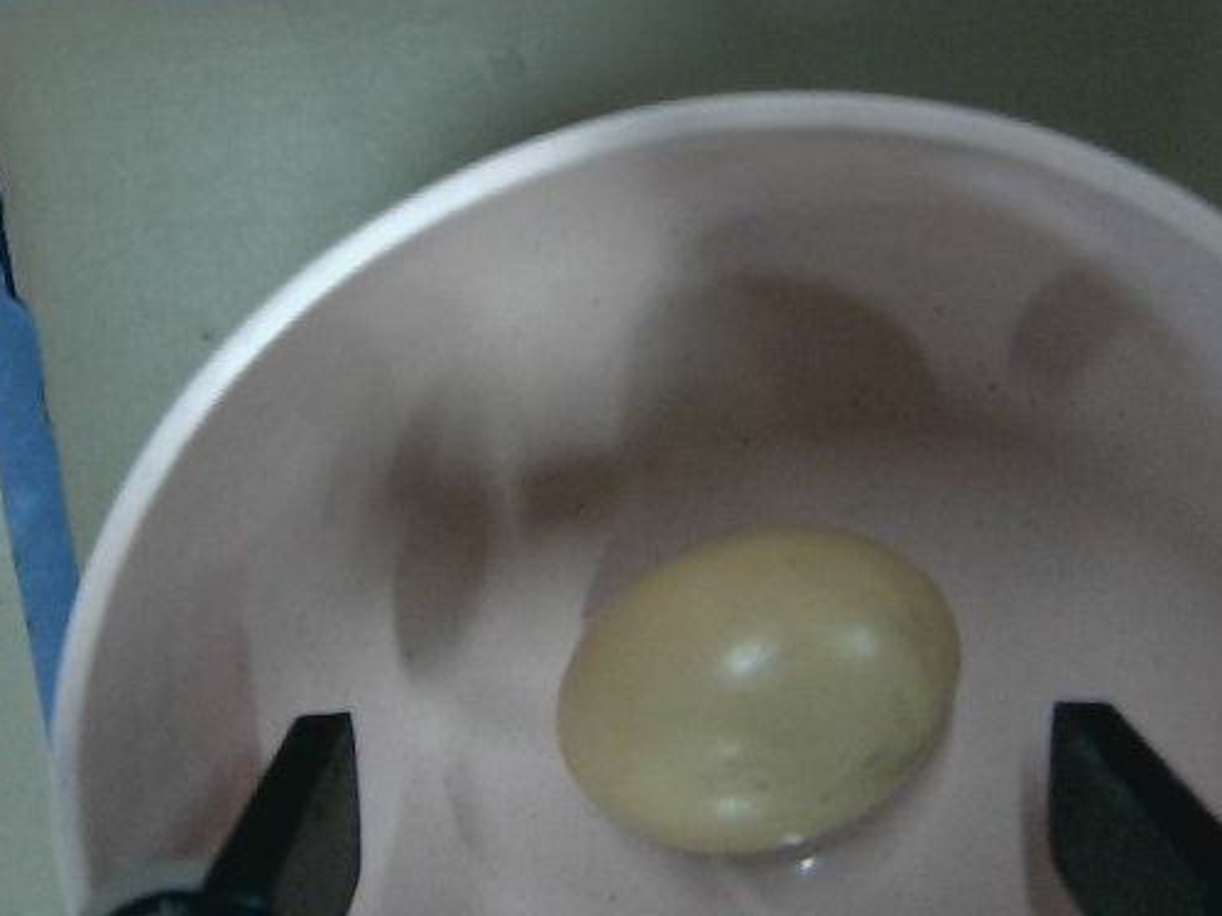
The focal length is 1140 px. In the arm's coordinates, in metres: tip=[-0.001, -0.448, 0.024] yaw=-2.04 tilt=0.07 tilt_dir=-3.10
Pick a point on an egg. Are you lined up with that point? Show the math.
Egg: at (760, 694)
Where the gripper would land: (694, 739)
Error right in the picture ≈ 0.008 m
Error up in the picture ≈ 0.011 m
Picture right, in the arm's axes = (cos(yaw), sin(yaw)) = (cos(-2.04), sin(-2.04)) = (-0.452, -0.892)
Picture up, in the arm's axes = (-sin(yaw), cos(yaw)) = (0.892, -0.452)
Move = error right × picture right + error up × picture up = 0.008 × (-0.452, -0.892) + 0.011 × (0.892, -0.452) = (0.006, -0.012) m
Goal = tip + move = (-0.001, -0.448) + (0.006, -0.012) = (0.005, -0.460) m
Distance to move = √(0.006² + (-0.012)²) = 0.013 m
Lined up (within 0.02 m)? 0.013 < 0.02, so yes
